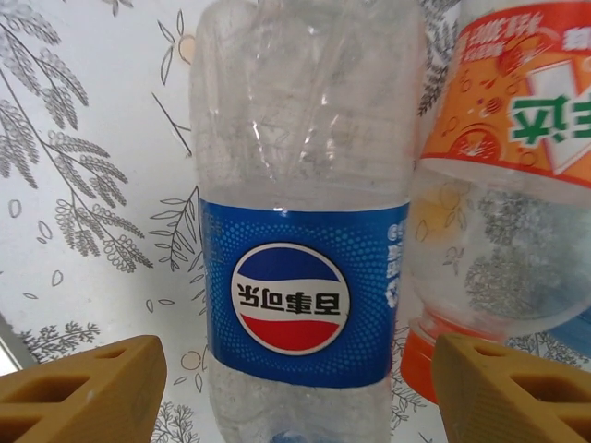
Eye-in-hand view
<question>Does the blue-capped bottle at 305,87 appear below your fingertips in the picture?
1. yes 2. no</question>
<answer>2.</answer>
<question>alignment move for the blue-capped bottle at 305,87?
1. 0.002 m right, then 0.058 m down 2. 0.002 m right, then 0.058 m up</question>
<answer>2.</answer>
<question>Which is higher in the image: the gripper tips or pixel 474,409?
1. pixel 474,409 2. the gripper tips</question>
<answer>2.</answer>
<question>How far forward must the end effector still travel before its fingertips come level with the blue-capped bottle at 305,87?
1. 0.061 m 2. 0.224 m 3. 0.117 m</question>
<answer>1.</answer>
